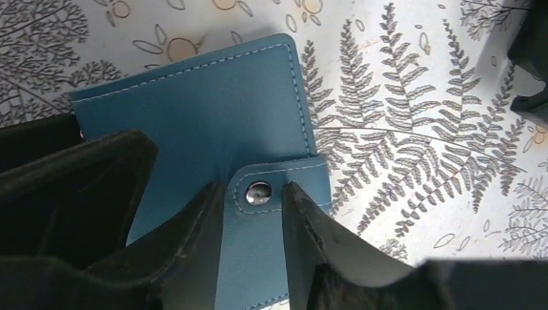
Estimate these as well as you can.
### Can you tell how far the spot at column 383, row 220 is from the camera?
0.194 m

### 0.07 m: is the spot at column 260, row 63 farther than that from the camera? Answer yes or no.
yes

### How far is the spot at column 442, row 194 located from the spot at column 383, row 220?
0.033 m

### Out of the spot at column 520, row 90 and the spot at column 541, row 113, which one is the farther away?
the spot at column 520, row 90

### Tell me if the spot at column 442, row 194 is beyond 0.098 m from the camera. Answer yes or no.
yes

### At what distance from the camera does the spot at column 263, row 171 appear?
0.145 m

### Let me know the depth of the spot at column 492, row 56.
0.189 m

### how far away is the spot at column 263, row 171 from the spot at column 492, row 56
0.122 m

